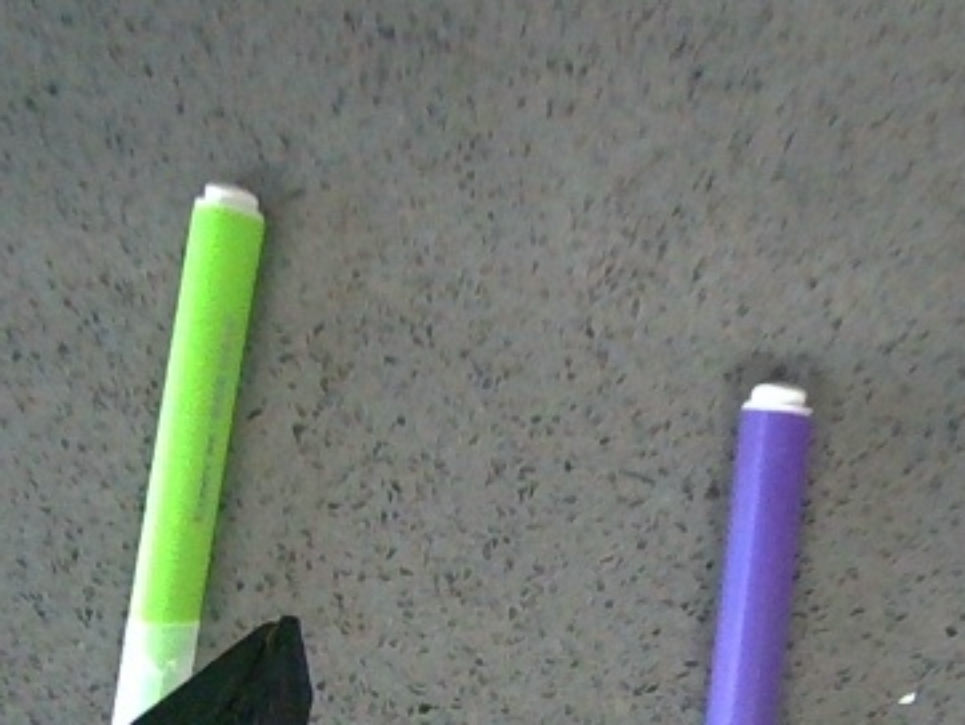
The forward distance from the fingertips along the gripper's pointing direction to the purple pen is 4.1 in.
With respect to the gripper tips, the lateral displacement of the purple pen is 0.7 in to the right.
